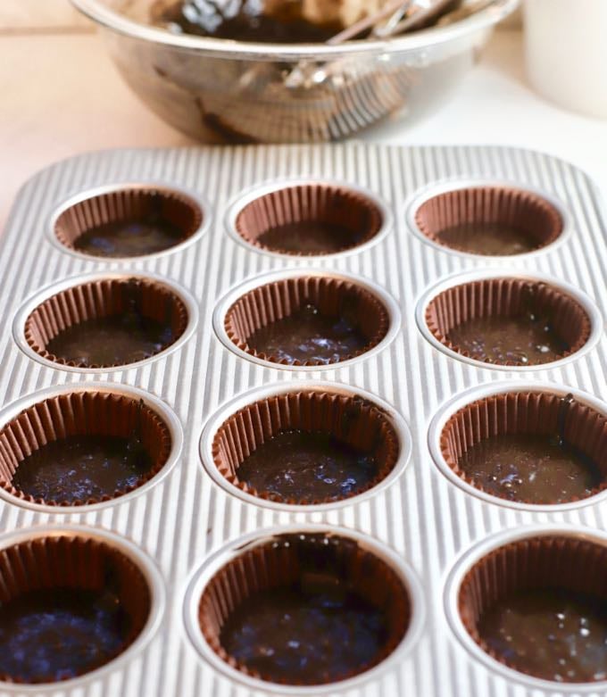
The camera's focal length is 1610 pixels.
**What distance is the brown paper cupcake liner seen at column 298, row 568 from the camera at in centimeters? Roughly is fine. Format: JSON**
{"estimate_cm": 54}

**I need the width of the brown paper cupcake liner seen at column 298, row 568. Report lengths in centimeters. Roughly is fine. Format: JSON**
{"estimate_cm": 6}

